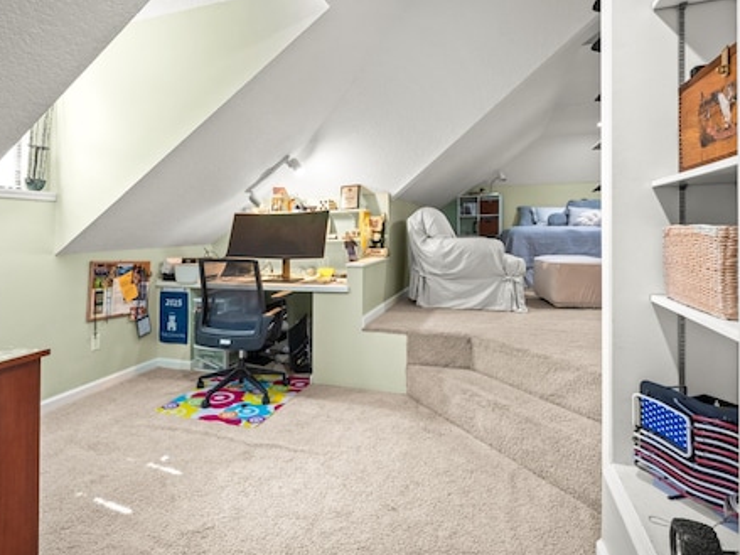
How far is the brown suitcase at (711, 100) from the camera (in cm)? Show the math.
Edge pixels: (723, 48), (723, 159)
True span ≈ 27.7 cm
Span in pixels = 159 − 48 = 111 px
Focal length ≈ 470 px
Depth = focal length × true span ÷ span in pixels = 470 × 27.7 ÷ 111 = 117.3 cm
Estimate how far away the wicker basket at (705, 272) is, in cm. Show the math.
Edge pixels: (719, 224), (719, 318)
True span ≈ 22.4 cm
Span in pixels = 318 − 224 = 94 px
Depth = focal length × true span ÷ span in pixels = 470 × 22.4 ÷ 94 = 112.0 cm
